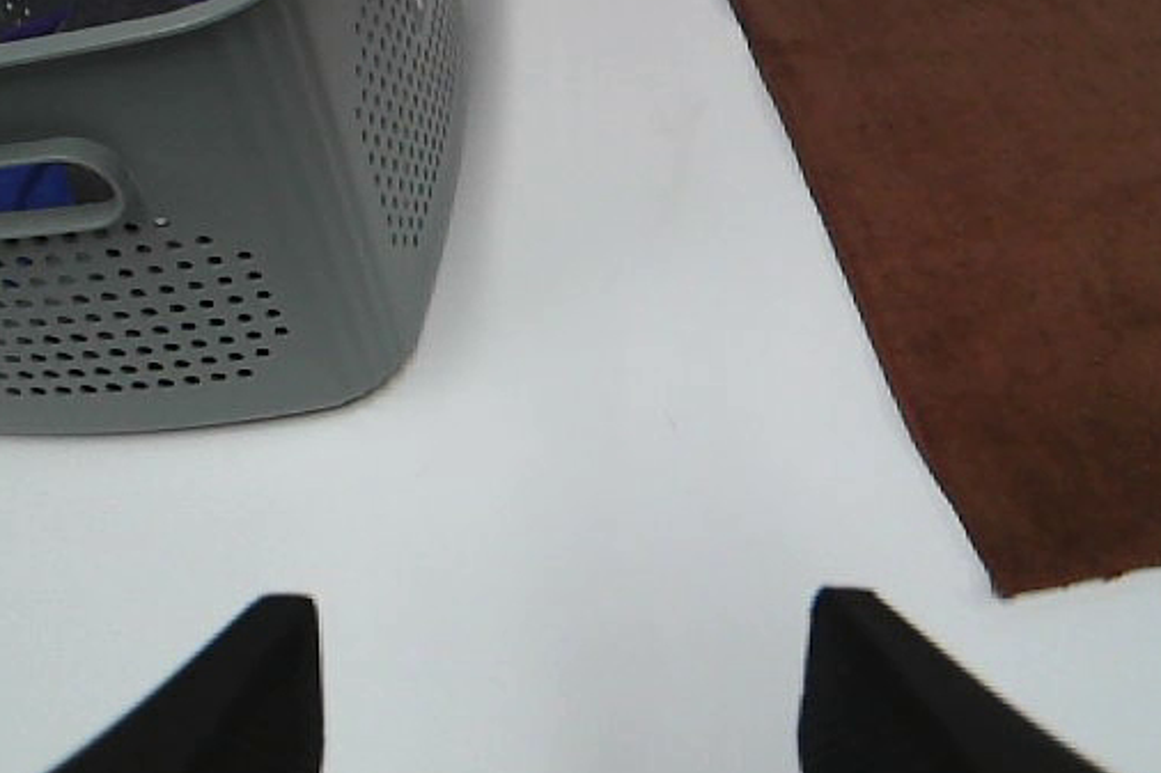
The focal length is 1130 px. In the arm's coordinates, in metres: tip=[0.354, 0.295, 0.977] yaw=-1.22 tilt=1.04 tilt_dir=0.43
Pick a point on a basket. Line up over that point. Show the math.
Basket: pixel (219, 219)
Where the gripper would land: below the image
Gap right in the image: about -0.128 m
Gap up in the image: about 0.228 m
Image right, in the arm's axes = (cos(yaw), sin(yaw)) = (cos(-1.22), sin(-1.22)) = (0.344, -0.939)
Image up, in the arm's axes = (-sin(yaw), cos(yaw)) = (0.939, 0.344)
Move = gap right * image right + gap up * image up = -0.128 * (0.344, -0.939) + 0.228 * (0.939, 0.344) = (0.170, 0.199) m
New position = tip + move = (0.354, 0.295) + (0.170, 0.199) = (0.524, 0.494) m
Length of the move = sqrt(0.170^2 + 0.199^2) = 0.262 m
Already lined up (within 0.02 m)? 0.262 >= 0.02, so no
